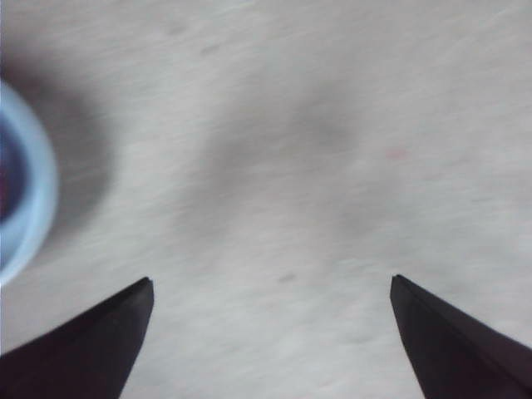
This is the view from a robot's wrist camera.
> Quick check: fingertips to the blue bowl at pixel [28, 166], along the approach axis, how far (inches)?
3.5 in.
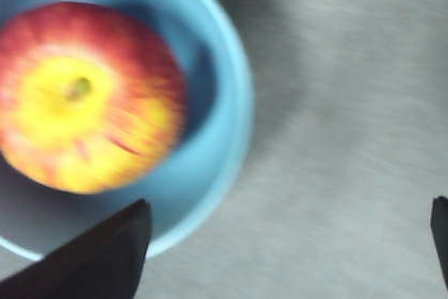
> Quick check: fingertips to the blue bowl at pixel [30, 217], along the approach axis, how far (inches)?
2.2 in.
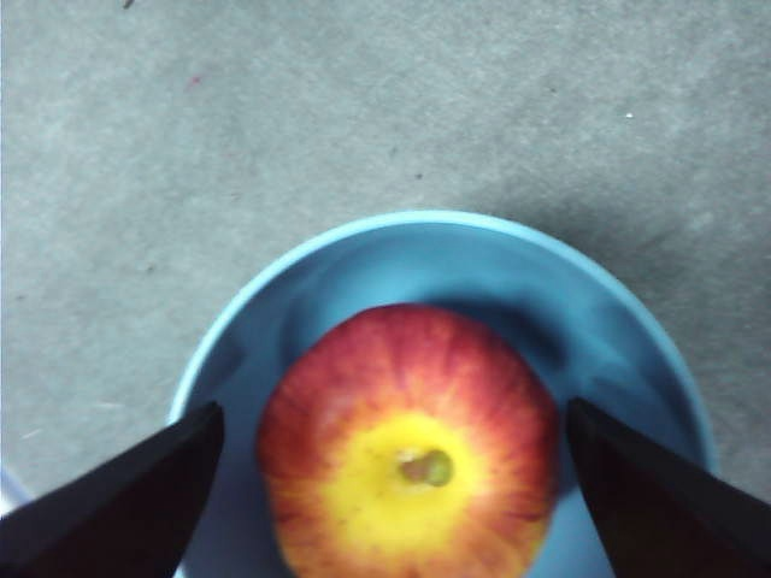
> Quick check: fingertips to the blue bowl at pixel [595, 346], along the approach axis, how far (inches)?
0.7 in.
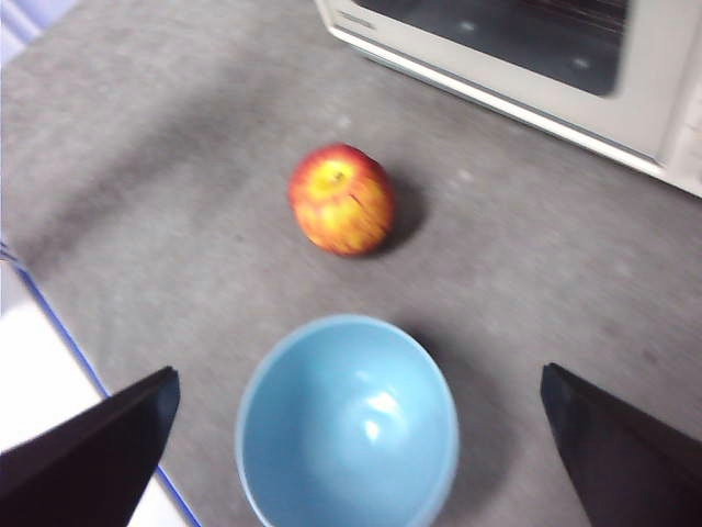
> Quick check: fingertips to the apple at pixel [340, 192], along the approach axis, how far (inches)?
8.4 in.
